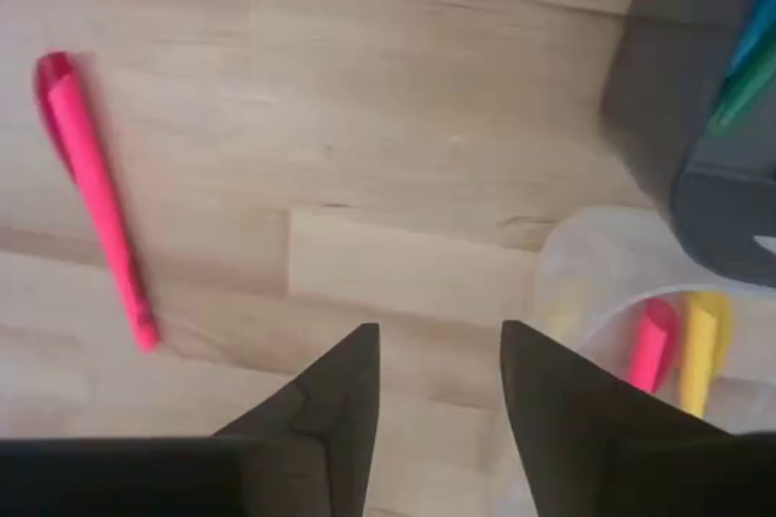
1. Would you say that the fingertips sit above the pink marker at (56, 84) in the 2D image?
No.
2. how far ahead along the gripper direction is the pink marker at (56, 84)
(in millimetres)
94 mm.
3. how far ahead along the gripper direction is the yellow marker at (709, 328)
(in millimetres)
75 mm.
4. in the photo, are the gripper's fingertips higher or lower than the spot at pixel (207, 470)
Higher.
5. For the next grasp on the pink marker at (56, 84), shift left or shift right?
Left.
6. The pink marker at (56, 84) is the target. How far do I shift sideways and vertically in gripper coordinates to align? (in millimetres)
142 mm to the left / 58 mm up.
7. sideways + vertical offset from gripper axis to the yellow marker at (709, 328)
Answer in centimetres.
11.8 cm to the right / 3.8 cm down.
